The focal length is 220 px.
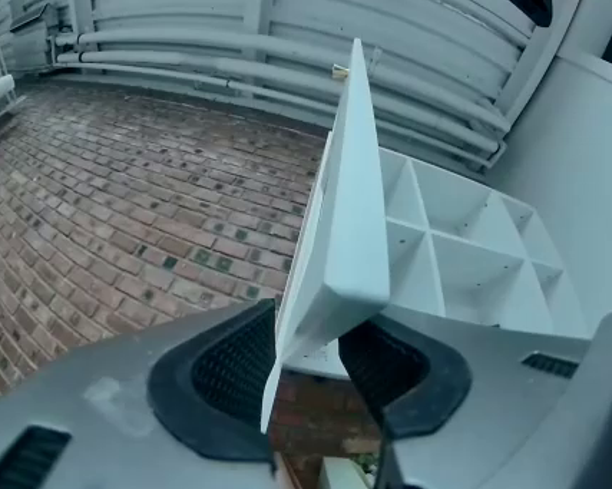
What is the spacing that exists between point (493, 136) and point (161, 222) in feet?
6.231

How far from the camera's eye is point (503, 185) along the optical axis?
1168mm

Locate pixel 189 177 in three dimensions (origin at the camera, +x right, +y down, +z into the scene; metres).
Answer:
(-0.480, -0.260, 0.794)

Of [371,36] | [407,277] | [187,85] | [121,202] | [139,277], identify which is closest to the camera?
[407,277]

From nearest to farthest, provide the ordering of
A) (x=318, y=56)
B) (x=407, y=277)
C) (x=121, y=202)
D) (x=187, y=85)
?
(x=407, y=277)
(x=121, y=202)
(x=318, y=56)
(x=187, y=85)

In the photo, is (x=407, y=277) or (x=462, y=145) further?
(x=462, y=145)

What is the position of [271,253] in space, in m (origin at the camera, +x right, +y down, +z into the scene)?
(-0.112, 0.030, 0.714)

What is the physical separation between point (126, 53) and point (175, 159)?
3.498 ft

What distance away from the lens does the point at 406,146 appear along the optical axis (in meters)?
1.279

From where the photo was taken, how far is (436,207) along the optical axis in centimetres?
78.7

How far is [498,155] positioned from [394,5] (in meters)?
1.184

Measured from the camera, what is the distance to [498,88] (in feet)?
3.248

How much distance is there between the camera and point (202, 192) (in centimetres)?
77.0

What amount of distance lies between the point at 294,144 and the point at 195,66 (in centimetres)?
85.0

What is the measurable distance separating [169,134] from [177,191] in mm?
426

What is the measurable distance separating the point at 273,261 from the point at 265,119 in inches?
36.07

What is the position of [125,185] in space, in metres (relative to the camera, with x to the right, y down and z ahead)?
(-0.727, -0.199, 0.697)

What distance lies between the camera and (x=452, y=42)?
84.0 centimetres

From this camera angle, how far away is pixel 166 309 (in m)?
0.554

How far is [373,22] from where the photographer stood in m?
0.856

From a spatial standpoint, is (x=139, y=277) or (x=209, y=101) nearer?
(x=139, y=277)

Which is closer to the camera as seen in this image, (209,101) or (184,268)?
(184,268)

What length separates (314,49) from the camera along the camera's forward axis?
0.821m
